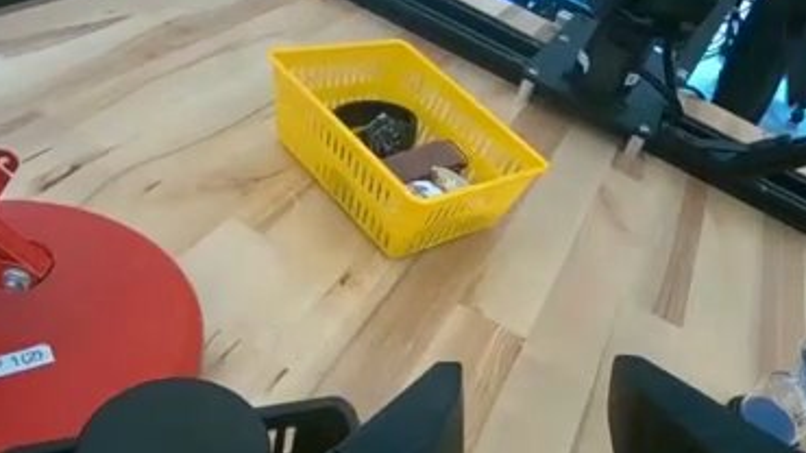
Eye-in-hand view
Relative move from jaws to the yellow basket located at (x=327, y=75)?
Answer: 4.4 in to the left / 0.6 in up / 14.9 in forward
